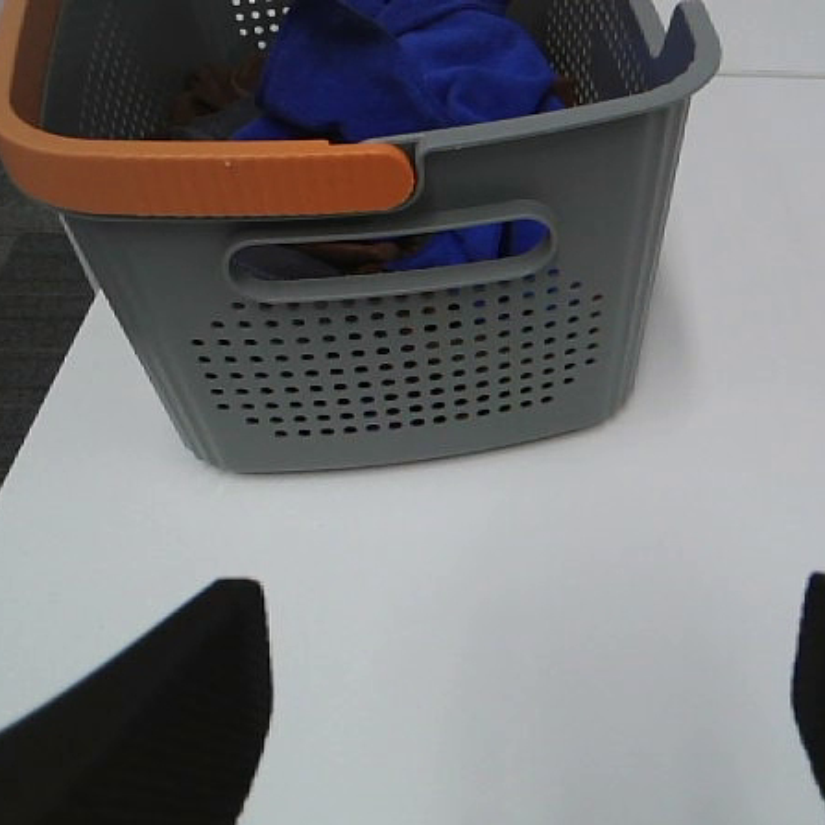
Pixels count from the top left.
The distance separating the grey perforated basket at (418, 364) from the fingertips is 10.8 in.
Distance from the fingertips to the orange handle: 9.6 in.
